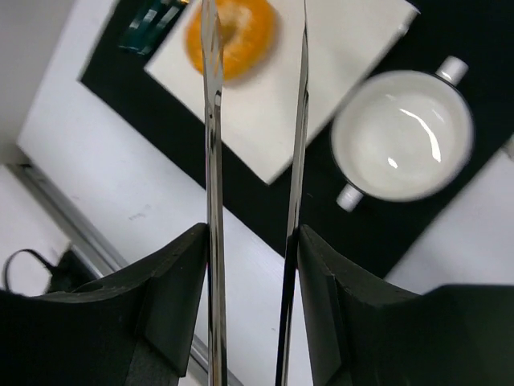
Is the smooth orange oval bun less than 200 mm away from the gripper tips or not? Return JSON.
=> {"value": false}
